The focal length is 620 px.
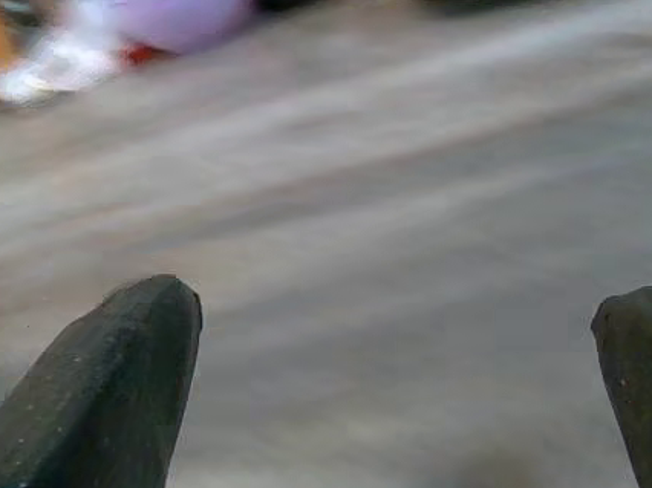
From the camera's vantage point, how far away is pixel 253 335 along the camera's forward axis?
0.194 meters

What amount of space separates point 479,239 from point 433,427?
3.04 inches

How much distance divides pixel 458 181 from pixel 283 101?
174mm

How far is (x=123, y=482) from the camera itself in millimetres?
70

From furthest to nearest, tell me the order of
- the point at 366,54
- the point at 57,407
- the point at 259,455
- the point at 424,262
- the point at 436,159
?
the point at 366,54, the point at 436,159, the point at 424,262, the point at 259,455, the point at 57,407

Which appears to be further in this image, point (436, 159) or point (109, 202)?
point (109, 202)

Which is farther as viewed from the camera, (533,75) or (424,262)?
(533,75)

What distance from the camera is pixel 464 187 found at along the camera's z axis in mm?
231

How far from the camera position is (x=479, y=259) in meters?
0.192

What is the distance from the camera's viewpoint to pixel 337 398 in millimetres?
161

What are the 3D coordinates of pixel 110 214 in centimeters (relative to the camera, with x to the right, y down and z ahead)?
(-10.7, -1.4, 31.3)

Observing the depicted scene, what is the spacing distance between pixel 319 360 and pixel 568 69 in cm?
20.2

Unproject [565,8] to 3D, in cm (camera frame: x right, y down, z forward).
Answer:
(14.2, -14.0, 36.7)

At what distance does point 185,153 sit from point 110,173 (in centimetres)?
4.9

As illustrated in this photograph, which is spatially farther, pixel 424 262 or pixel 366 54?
pixel 366 54

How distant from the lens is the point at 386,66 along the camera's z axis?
1.233ft

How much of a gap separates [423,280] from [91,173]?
0.847 feet

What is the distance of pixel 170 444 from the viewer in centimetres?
8.5

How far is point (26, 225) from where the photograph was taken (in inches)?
13.23

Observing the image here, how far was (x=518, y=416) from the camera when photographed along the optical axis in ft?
0.452

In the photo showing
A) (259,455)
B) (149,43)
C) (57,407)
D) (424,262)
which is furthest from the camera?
(149,43)

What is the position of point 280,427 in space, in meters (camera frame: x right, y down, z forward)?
(-0.012, 0.047, 0.158)

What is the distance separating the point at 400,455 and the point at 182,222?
0.171 meters
